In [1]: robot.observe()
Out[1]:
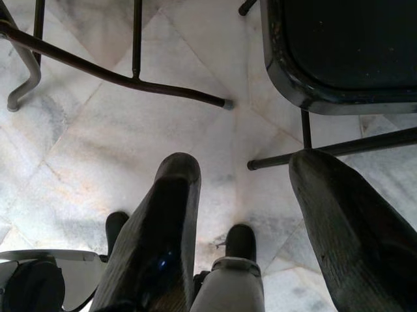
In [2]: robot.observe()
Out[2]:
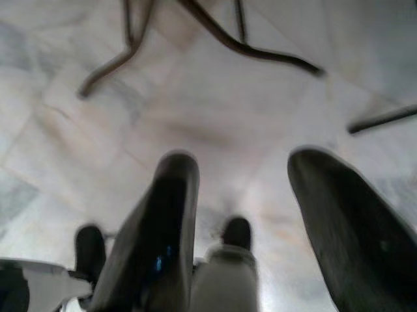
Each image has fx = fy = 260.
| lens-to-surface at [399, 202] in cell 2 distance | 0.597 m |
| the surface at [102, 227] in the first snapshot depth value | 0.664 m |
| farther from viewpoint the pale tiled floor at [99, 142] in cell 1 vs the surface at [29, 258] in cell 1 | the pale tiled floor at [99, 142] in cell 1 |
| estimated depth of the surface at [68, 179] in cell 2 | 0.671 m |
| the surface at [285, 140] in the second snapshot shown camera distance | 0.632 m |
